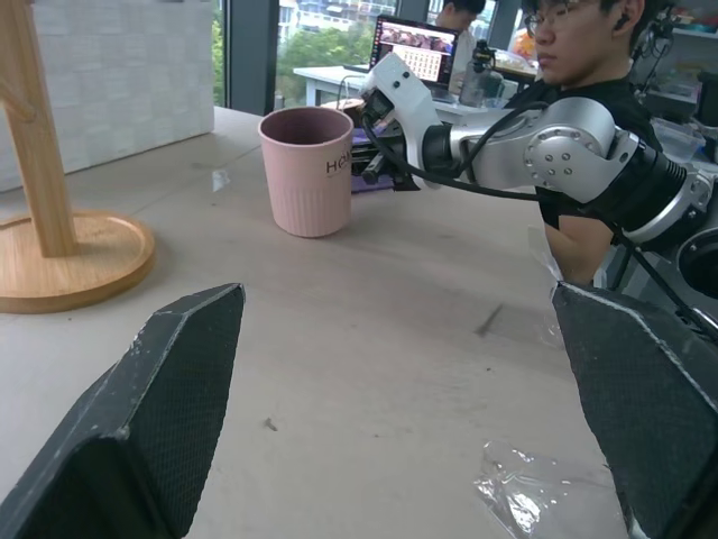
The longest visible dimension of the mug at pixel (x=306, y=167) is 120 mm.
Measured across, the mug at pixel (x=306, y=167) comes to 72 mm.
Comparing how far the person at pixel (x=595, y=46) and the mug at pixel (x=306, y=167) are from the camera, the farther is the person.
